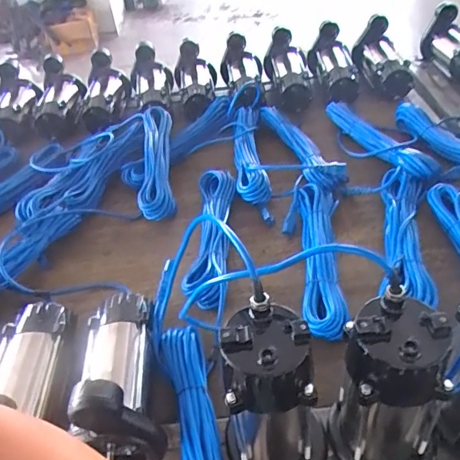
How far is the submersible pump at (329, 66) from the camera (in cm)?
125.9
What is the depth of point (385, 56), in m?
1.192
